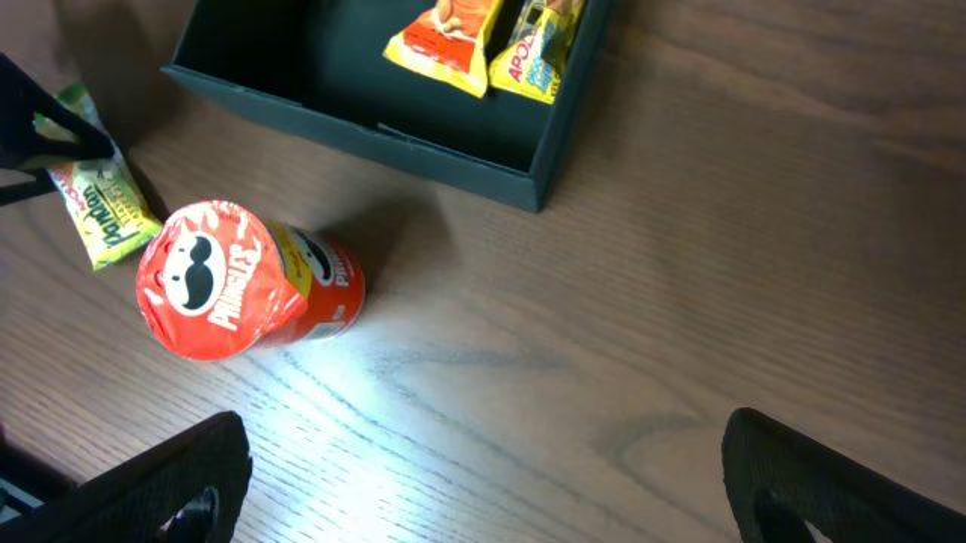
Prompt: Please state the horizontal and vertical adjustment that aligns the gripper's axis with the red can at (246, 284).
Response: 0.101 m left, 0.023 m down

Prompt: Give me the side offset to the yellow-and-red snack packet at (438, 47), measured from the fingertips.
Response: 0.025 m left

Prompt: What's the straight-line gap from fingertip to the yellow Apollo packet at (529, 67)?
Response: ~0.230 m

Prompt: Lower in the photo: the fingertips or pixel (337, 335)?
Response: the fingertips

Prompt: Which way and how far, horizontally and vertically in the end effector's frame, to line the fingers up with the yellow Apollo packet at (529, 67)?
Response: 0.026 m right, 0.061 m up

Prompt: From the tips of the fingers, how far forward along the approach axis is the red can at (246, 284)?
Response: ~0.117 m

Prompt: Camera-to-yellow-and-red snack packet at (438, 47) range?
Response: ~0.281 m

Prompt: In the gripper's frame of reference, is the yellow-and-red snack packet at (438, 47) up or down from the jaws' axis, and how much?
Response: 0.071 m up

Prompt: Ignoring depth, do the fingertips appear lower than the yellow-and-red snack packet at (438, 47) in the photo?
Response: yes

